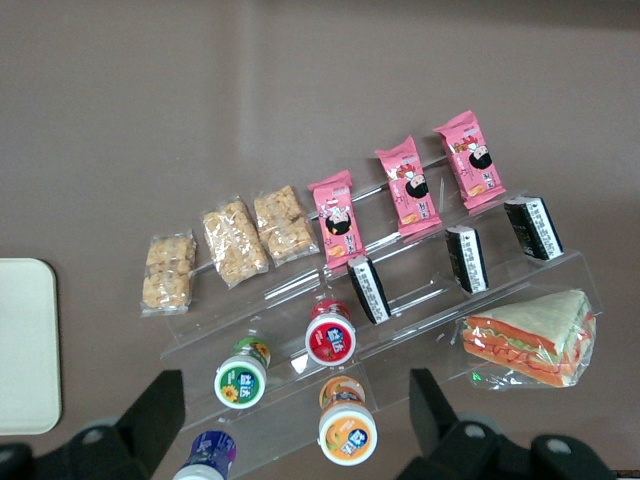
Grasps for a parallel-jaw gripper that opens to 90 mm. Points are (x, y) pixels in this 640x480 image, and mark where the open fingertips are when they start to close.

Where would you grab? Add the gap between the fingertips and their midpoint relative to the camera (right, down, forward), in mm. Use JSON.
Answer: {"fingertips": [[142, 274], [201, 274]], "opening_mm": 86, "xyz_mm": [-219, 48, 552]}

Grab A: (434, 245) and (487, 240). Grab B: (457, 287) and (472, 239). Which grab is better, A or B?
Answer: A

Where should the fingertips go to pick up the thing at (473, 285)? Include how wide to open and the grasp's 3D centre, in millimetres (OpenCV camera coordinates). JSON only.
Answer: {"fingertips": [[438, 268], [488, 249]], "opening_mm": 66, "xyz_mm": [171, 23, 472]}

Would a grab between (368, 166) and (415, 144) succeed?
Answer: No

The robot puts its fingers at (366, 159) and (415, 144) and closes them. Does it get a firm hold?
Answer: No

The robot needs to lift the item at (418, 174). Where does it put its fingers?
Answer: [[382, 205], [430, 188]]

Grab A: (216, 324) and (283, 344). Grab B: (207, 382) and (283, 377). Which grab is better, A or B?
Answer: B

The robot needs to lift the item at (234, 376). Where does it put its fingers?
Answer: [[213, 360], [274, 386]]

